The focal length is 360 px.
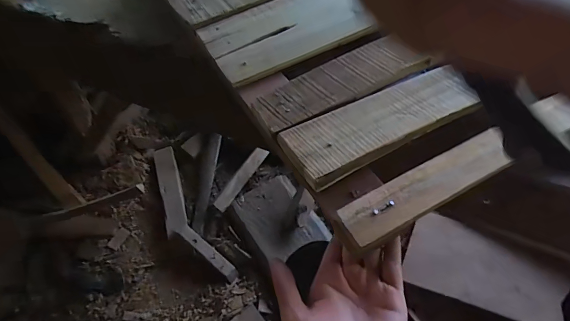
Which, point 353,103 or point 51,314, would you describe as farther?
point 51,314

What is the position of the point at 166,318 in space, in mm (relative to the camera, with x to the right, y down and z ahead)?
(-320, 427, 984)

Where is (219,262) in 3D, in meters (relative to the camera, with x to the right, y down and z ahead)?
(-0.186, 0.291, 1.036)

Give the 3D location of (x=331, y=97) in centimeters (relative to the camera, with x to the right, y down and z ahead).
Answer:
(5.2, -7.0, 40.2)

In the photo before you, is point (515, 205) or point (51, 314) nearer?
point (515, 205)

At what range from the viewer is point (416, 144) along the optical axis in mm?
390

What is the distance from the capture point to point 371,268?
335mm

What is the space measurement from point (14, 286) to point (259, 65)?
947mm

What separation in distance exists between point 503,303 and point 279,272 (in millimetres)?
810

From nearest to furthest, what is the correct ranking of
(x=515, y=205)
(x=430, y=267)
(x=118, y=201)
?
(x=515, y=205) < (x=430, y=267) < (x=118, y=201)

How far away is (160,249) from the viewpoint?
108.0 centimetres

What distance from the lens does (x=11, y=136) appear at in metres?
0.989

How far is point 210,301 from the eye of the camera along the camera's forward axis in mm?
991

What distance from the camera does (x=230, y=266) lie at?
1036 mm

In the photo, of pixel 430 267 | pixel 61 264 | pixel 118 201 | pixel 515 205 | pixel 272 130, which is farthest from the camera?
pixel 118 201

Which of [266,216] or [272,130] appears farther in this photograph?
[266,216]

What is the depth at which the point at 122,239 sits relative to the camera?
110.6 cm

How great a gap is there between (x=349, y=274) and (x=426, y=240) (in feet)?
2.307

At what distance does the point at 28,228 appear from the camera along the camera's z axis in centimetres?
103.4

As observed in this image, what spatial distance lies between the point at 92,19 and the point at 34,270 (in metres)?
0.780

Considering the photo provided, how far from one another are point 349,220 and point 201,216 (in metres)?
0.874

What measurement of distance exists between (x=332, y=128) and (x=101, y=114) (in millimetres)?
966

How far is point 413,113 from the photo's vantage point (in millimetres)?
374
